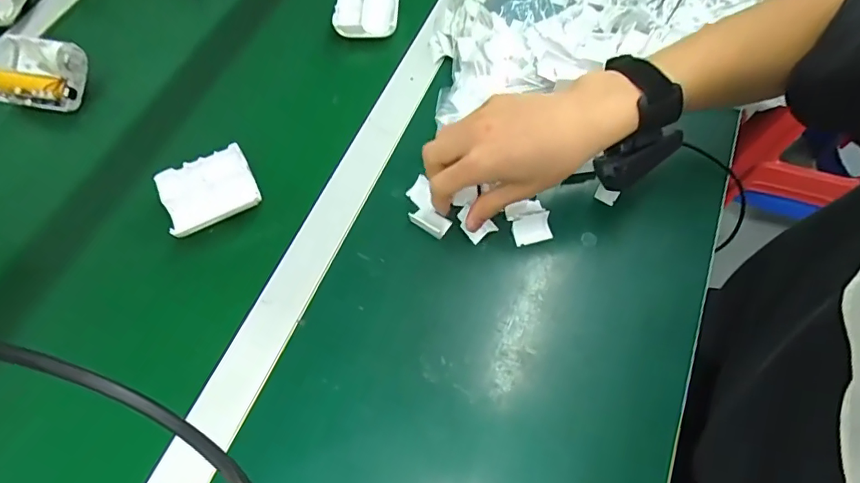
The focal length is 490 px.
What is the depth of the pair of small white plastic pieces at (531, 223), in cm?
43.0
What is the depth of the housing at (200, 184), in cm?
44.1
